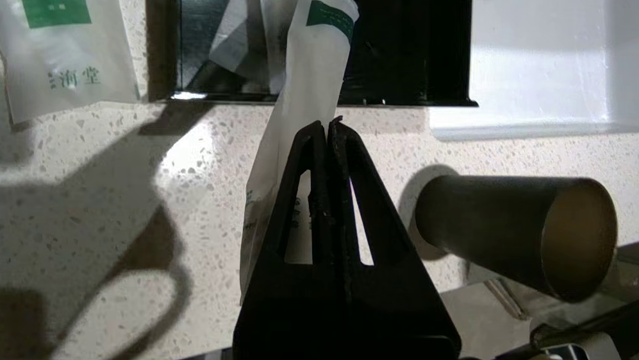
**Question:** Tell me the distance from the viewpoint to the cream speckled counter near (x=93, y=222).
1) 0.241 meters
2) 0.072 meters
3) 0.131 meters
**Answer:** 1

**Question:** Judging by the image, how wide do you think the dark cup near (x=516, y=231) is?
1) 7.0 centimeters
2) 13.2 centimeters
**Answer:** 1

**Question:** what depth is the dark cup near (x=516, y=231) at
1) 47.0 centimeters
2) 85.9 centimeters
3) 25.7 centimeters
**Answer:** 3

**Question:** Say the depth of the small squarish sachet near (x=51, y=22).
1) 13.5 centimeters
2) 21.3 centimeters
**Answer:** 2

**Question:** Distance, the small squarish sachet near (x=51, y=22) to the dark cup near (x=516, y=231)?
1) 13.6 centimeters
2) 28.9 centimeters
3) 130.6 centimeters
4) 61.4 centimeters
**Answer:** 2

